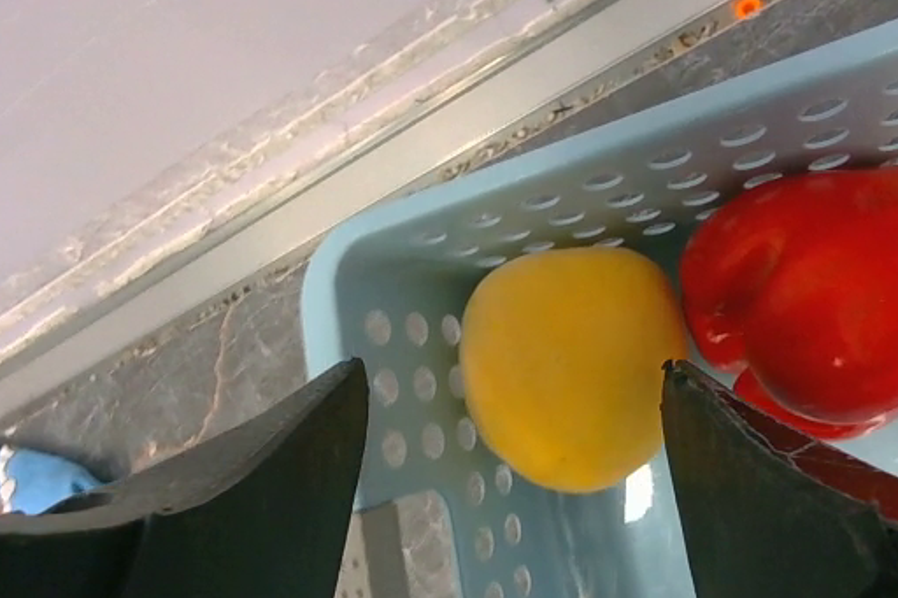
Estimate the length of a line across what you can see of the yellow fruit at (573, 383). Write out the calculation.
True size ≈ 5.7 cm
Endpoints: (573, 249), (573, 491)
Size in pixels = 491 - 249 = 242 px
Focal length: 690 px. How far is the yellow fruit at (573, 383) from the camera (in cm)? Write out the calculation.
Depth = focal length × true size / size in pixels = 690 × 5.7 / 242 = 16.3 cm
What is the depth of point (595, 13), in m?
0.242
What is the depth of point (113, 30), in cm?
19.8
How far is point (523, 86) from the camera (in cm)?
25.0
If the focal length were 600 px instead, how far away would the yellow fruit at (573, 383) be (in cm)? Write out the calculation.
Depth = focal length × true size / size in pixels = 600 × 5.7 / 242 = 14.1 cm
